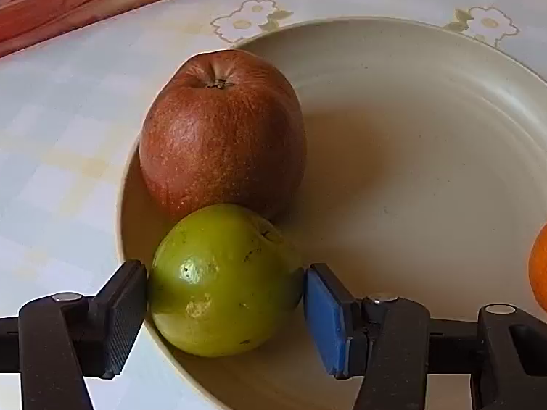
[request] Is the green fruit's width under 70 millimeters? Reply YES or NO.
[reply] YES
[request] Where along the depth axis is the green fruit, counting from the camera, in mm?
[reply] The green fruit sits about 141 millimeters away.
